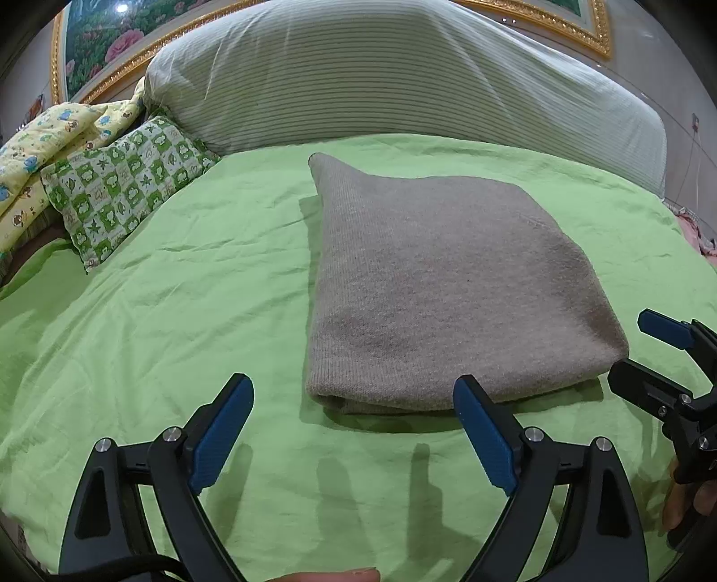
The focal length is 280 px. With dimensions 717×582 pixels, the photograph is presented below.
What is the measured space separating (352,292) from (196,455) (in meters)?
0.119

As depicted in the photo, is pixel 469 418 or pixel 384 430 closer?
pixel 469 418

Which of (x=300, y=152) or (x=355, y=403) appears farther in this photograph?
(x=300, y=152)

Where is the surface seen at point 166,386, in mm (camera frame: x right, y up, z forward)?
(-142, -68, 169)

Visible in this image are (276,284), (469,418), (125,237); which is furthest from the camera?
(125,237)

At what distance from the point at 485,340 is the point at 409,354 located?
0.045 metres

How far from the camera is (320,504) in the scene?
114 mm

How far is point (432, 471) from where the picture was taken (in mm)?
122

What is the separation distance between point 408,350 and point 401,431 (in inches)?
1.89

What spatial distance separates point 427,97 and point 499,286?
16.82 inches

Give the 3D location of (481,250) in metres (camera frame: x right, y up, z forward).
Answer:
(0.088, 0.032, 0.174)

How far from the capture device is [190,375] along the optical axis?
177mm

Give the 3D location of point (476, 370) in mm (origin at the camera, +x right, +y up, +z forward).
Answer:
(66, -39, 135)

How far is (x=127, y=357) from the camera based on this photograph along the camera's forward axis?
7.31 inches

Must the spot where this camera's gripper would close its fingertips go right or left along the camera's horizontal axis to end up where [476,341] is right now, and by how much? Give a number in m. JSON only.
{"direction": "right", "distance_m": 0.069}

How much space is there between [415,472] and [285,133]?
22.66 inches

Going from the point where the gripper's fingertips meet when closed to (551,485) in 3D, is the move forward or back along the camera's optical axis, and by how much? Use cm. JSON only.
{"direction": "back", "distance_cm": 8.7}

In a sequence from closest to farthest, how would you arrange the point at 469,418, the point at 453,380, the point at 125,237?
the point at 469,418 < the point at 453,380 < the point at 125,237

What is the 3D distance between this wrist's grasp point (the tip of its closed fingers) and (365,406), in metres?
0.033

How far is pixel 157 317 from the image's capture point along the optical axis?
217 mm

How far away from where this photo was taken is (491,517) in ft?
0.317

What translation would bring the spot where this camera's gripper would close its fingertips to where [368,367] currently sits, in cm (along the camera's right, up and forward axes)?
(0.8, -0.2, 1.2)

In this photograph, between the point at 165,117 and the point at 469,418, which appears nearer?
the point at 469,418

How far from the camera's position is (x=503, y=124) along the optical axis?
0.398m

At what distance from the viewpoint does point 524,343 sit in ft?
0.451

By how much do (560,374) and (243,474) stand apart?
0.637 ft

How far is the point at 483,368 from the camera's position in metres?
0.135
